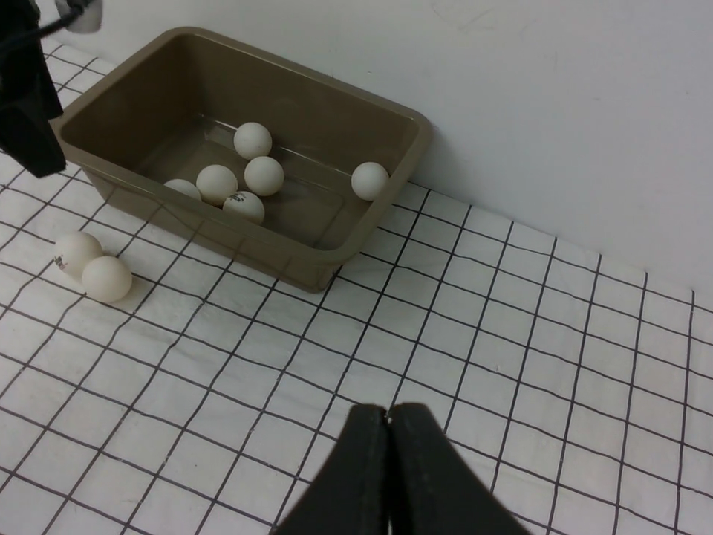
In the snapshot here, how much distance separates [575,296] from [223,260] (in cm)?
34.5

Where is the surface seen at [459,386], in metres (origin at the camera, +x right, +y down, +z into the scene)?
(0.089, 0.103, 0.583)

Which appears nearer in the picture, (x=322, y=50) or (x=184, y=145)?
(x=322, y=50)

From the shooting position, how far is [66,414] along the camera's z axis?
53.2 centimetres

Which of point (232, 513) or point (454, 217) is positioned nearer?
point (232, 513)

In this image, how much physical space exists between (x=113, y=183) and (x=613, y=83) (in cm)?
44.8

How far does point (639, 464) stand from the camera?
1.814 ft

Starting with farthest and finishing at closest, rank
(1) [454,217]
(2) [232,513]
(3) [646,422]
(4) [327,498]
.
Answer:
1. (1) [454,217]
2. (3) [646,422]
3. (2) [232,513]
4. (4) [327,498]

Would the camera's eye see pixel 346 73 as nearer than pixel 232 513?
No

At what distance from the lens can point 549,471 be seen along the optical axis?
1.774 ft

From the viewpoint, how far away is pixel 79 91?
77.8 centimetres

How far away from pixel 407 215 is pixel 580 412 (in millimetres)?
262

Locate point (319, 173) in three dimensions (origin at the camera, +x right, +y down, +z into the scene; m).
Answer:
(-0.040, -0.102, 0.735)

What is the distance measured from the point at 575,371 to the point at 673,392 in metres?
0.089

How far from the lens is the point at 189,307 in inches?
23.88

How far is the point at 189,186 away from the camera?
656mm

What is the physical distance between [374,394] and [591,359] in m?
0.207

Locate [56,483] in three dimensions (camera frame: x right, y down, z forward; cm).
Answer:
(-22.0, 15.8, 49.7)

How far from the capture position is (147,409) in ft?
1.771

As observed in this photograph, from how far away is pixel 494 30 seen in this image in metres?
0.585

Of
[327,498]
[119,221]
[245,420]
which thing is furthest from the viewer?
[119,221]

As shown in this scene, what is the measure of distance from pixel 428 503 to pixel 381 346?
0.520m

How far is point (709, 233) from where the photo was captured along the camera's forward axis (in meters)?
0.631
